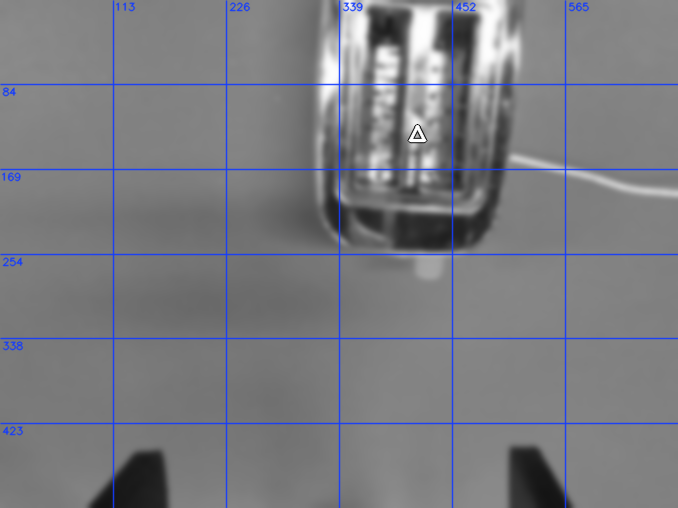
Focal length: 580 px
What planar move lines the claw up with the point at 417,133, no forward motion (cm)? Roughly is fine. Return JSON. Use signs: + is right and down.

{"right_cm": 5, "down_cm": -11}

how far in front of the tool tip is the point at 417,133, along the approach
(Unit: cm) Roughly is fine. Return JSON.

{"estimate_cm": 31}

